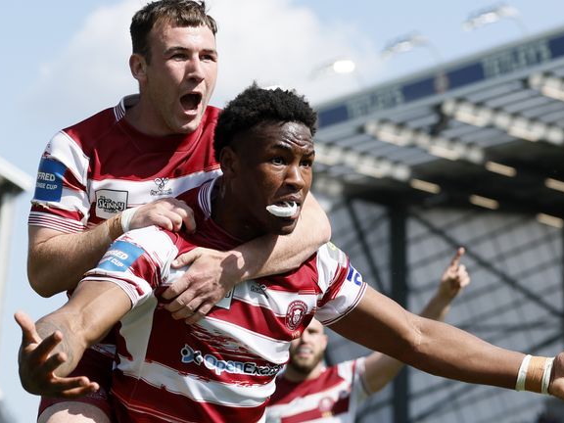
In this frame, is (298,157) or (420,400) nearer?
(298,157)

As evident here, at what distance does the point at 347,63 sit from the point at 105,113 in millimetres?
24854

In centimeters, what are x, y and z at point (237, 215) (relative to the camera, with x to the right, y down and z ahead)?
(-17, 2, 482)

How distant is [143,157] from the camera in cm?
524

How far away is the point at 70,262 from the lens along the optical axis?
4.86 metres

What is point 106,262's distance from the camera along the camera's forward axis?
4.44m

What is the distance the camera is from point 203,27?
5322 mm

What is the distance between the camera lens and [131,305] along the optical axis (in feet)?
14.4

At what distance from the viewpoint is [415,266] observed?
136 feet

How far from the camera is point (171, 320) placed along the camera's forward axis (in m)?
4.71

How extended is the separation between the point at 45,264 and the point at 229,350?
820 mm

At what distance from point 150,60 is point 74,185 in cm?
64

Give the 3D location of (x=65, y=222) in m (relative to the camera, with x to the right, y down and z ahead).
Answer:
(-0.87, 0.05, 5.13)

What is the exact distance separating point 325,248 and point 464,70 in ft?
79.8

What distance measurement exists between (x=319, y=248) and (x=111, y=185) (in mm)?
883

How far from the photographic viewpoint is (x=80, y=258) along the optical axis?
4843 mm

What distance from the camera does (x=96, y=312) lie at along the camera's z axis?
4183mm

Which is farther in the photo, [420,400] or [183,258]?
[420,400]

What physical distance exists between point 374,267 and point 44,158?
35.9m

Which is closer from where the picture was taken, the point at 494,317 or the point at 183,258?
the point at 183,258

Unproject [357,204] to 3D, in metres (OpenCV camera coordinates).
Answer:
(2.37, -0.23, 39.83)
